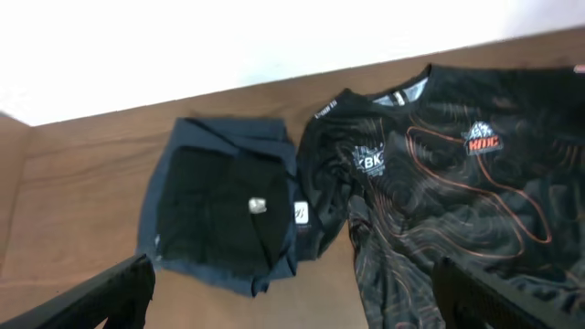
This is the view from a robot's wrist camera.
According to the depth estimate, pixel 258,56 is 57.7 centimeters from the camera.
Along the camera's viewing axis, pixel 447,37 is 59.3 centimeters out.
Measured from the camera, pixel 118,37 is 49.4 centimeters away.
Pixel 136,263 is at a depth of 8.7 centimeters.
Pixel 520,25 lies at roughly 58.8 centimeters from the camera.
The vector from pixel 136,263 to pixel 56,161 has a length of 73.2 centimeters.
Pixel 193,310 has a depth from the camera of 50.3 centimeters.
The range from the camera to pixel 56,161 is 64.3 centimeters.
